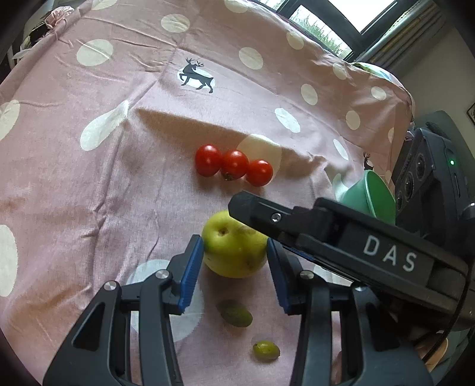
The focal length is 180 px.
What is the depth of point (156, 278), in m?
0.07
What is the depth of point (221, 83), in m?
0.27
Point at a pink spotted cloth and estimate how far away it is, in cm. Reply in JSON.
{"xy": [103, 194], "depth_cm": 10.1}
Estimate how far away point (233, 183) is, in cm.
19.9
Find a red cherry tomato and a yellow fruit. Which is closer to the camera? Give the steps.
Red cherry tomato: pixel (208, 157), depth: about 17.2 cm
Yellow fruit: pixel (234, 248), depth: about 10.3 cm
Depths: 10.3 < 17.2
Closer: yellow fruit
